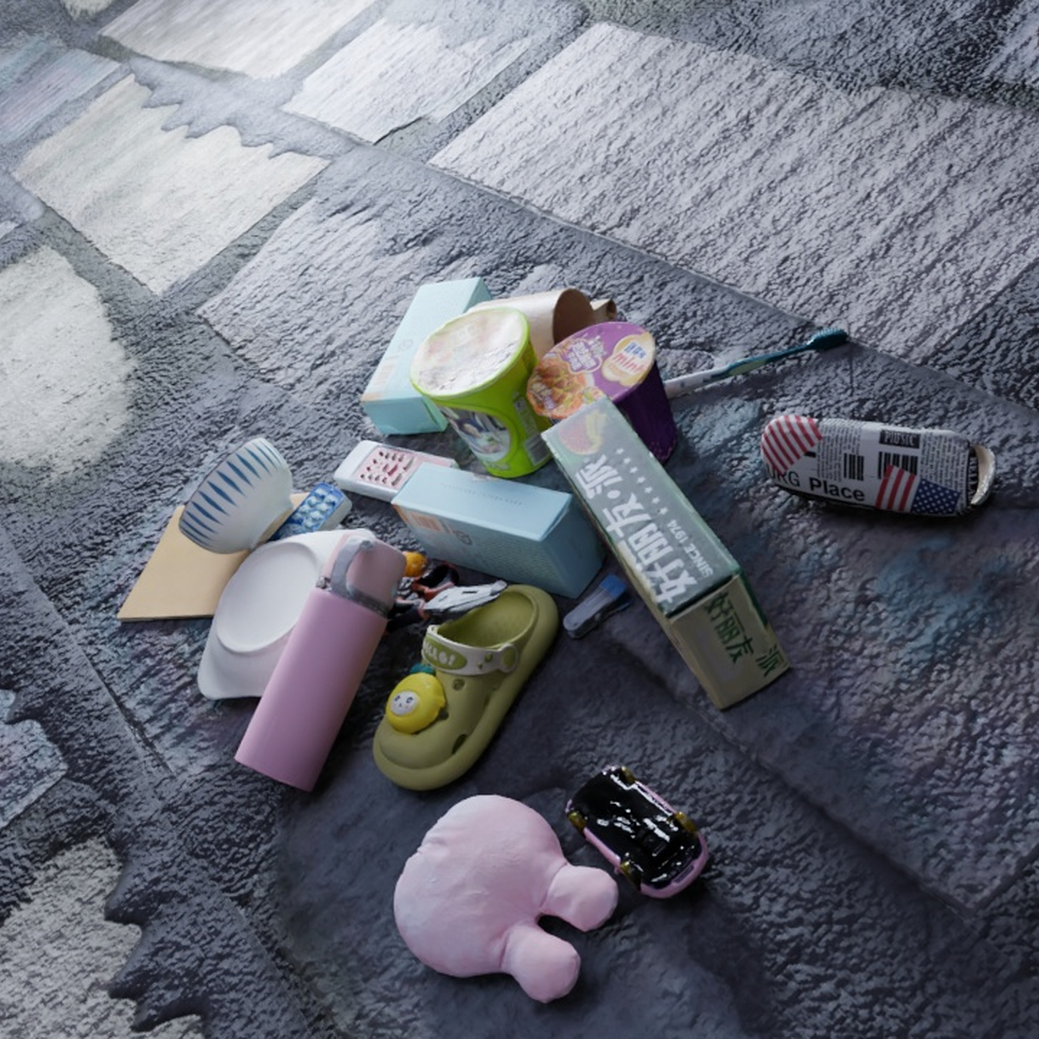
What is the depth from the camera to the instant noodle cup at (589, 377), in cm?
109.9
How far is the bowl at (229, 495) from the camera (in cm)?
122.7
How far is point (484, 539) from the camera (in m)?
1.055
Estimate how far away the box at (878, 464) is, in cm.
94.8
